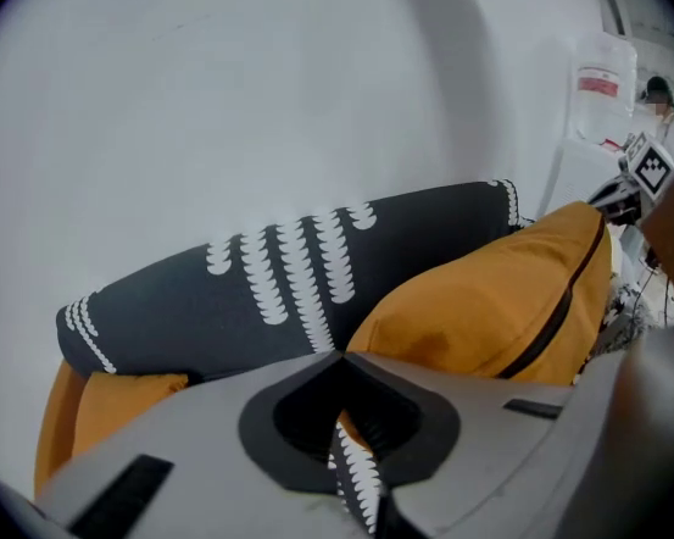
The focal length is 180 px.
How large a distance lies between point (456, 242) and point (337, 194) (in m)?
0.282

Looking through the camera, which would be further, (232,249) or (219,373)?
(219,373)

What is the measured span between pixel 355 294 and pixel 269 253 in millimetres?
175

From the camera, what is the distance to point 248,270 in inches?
11.16

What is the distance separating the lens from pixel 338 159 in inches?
10.94

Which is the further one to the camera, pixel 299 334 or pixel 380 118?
pixel 299 334

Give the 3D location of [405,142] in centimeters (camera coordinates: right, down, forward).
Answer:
(12.9, -23.5, 28.8)

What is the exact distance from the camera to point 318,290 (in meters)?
0.327

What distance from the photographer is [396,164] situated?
0.310m

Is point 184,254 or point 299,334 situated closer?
point 184,254

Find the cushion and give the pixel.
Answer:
[505,300]

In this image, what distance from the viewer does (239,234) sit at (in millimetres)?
286

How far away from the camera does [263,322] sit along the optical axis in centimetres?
32.4

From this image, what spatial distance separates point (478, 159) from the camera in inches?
13.66

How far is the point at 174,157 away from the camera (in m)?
0.192

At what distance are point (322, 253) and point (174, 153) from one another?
0.288m

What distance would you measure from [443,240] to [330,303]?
26.7 cm

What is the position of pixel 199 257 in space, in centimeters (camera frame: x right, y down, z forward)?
(-23.7, -1.8, 26.8)
